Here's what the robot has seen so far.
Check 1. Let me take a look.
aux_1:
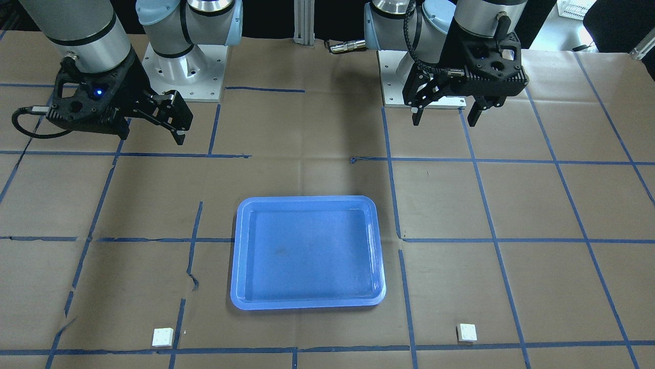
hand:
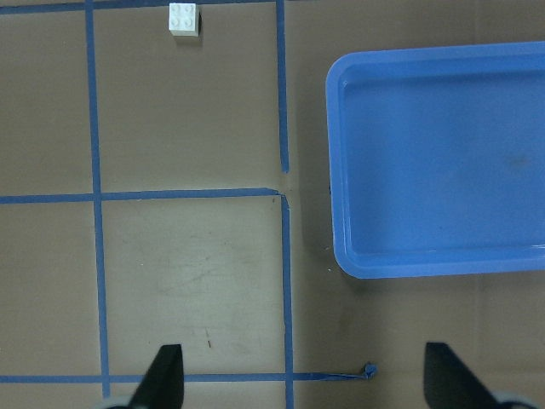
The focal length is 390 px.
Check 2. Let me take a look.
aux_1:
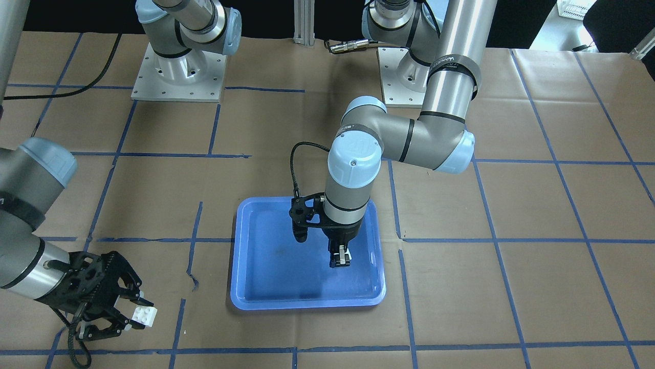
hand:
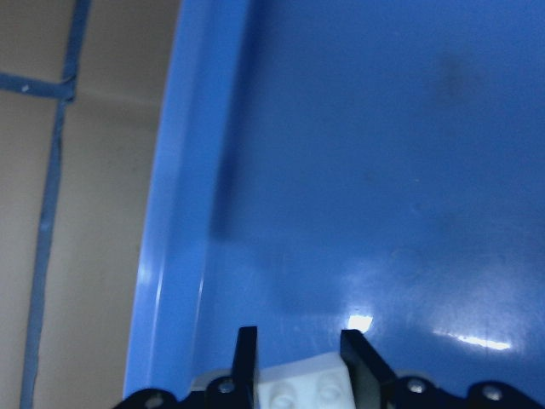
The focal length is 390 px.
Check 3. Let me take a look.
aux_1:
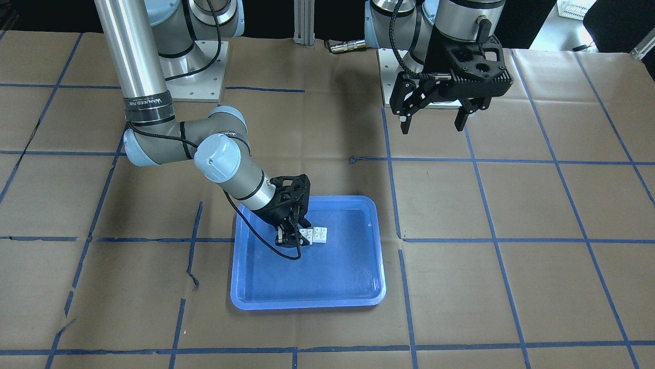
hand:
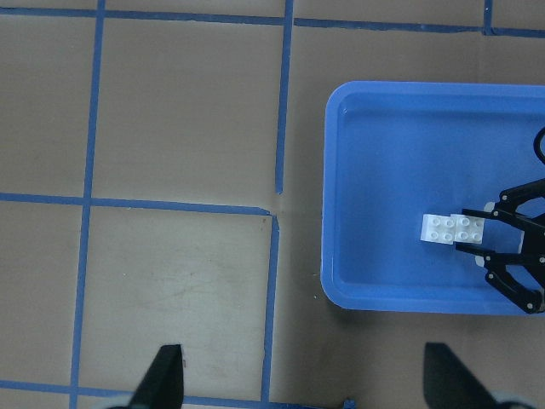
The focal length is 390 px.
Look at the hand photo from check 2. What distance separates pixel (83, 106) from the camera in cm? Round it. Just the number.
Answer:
24
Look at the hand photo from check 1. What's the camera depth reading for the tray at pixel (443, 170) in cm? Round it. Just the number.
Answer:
49
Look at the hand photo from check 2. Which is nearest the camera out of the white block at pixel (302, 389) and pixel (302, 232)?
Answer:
white block at pixel (302, 389)
